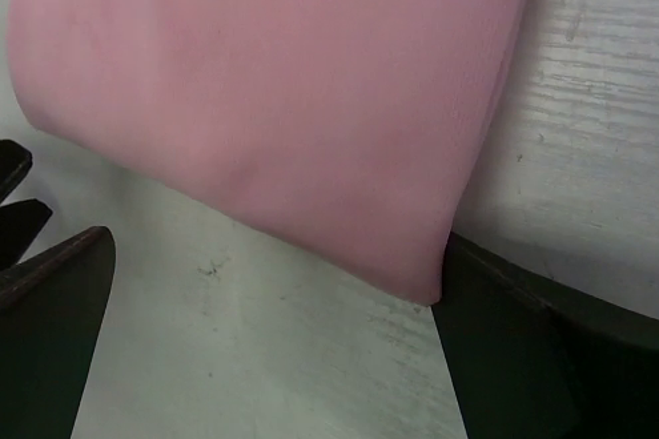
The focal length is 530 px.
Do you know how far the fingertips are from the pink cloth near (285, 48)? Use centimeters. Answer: 5.3
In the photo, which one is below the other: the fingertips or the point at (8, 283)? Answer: the point at (8, 283)
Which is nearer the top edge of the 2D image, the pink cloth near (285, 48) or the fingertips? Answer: the pink cloth near (285, 48)
